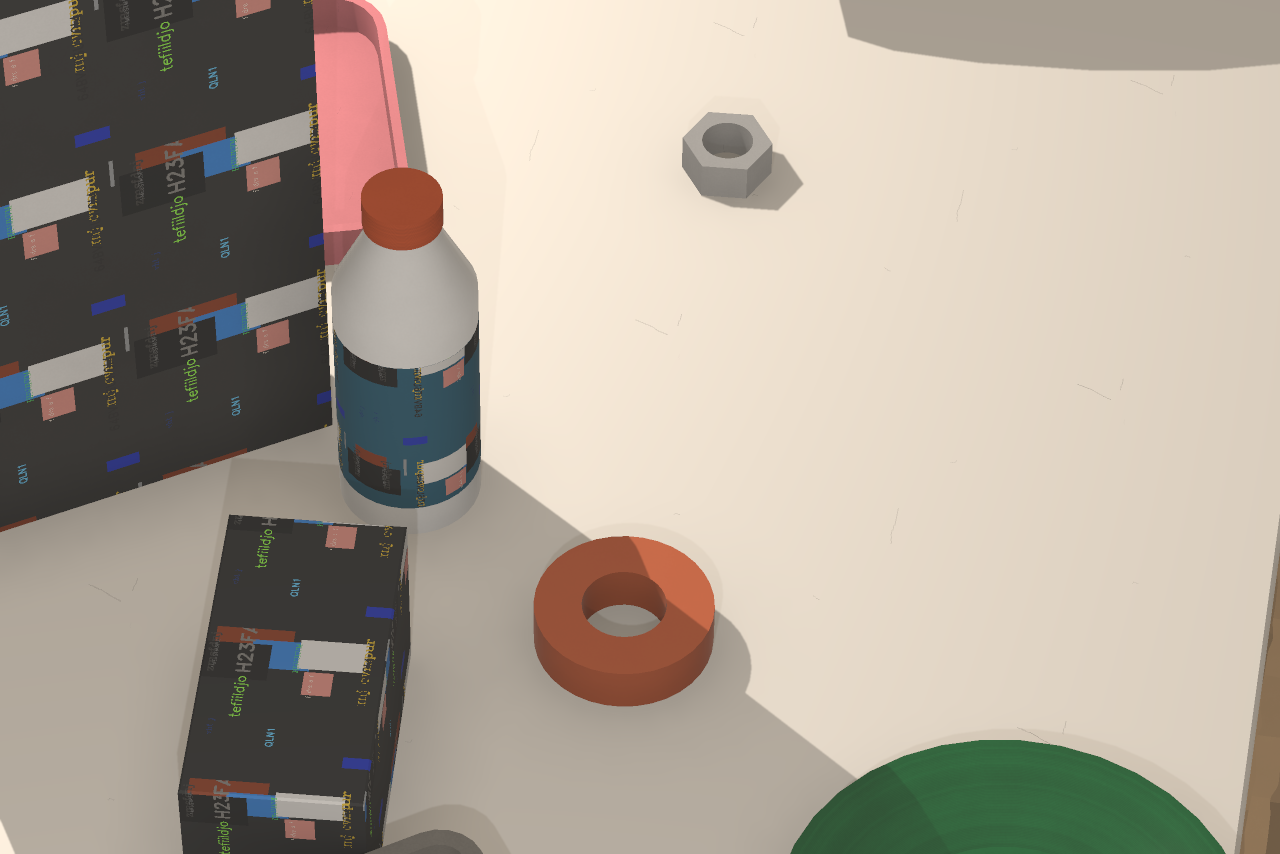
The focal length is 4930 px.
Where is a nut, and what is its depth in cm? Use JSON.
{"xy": [730, 140], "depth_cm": 203.5}
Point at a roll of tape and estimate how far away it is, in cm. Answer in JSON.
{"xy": [618, 658], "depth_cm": 183.1}
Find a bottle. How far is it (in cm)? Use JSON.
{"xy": [406, 361], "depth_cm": 182.5}
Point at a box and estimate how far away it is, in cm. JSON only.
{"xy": [299, 690], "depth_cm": 174.8}
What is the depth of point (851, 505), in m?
1.909
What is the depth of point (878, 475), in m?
1.920
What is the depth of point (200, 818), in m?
1.726
